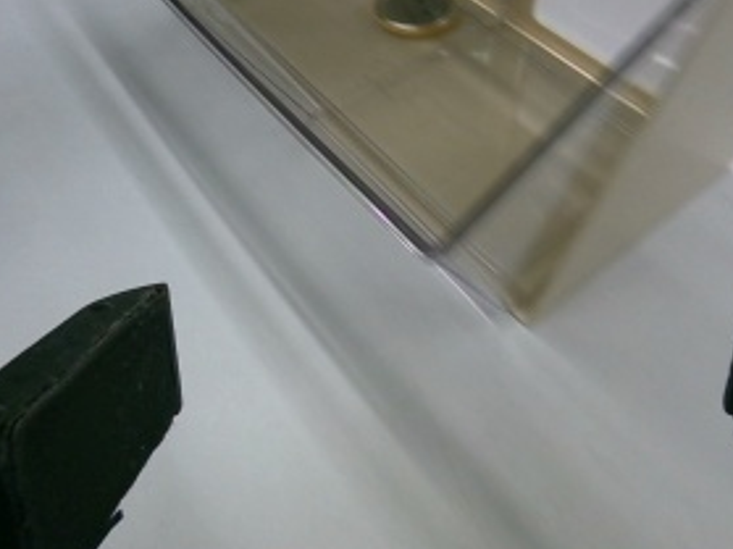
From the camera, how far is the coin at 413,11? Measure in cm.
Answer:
30.2 centimeters.
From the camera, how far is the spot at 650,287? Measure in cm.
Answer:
21.0 centimeters.
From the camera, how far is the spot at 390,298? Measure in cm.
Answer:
21.3 centimeters.
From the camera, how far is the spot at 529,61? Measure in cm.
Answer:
27.9 centimeters.
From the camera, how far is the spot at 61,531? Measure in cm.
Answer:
6.6 centimeters.
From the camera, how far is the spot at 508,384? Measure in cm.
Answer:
19.2 centimeters.
